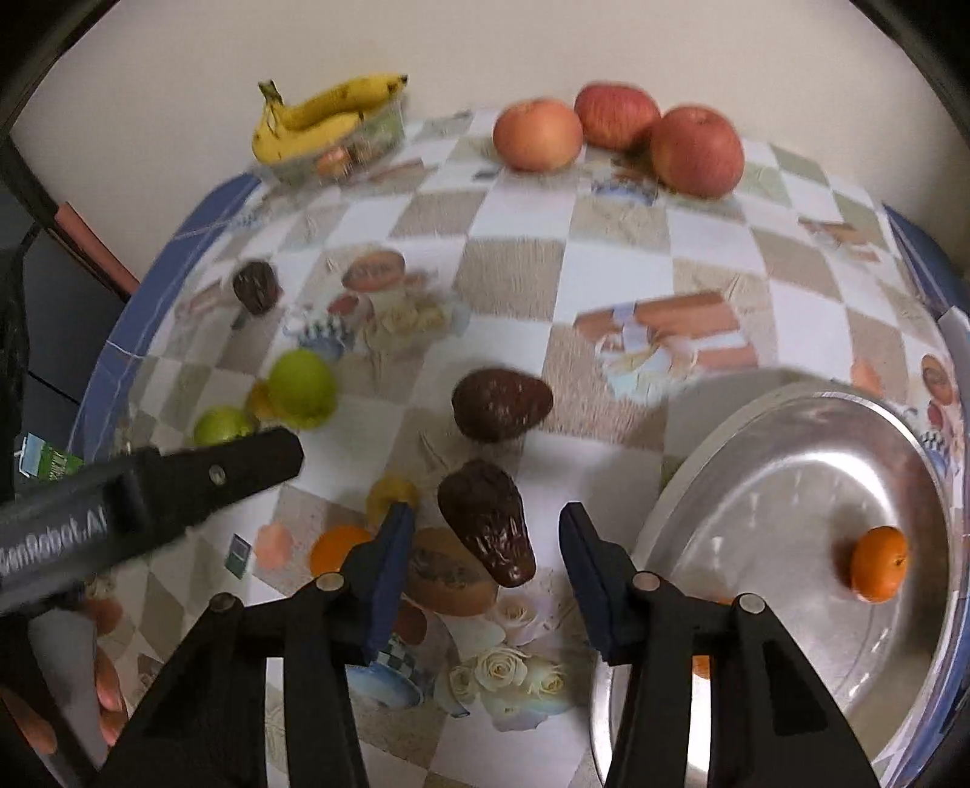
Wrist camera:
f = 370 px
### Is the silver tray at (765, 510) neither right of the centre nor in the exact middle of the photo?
No.

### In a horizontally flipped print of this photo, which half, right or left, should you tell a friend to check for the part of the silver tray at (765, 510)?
Left.

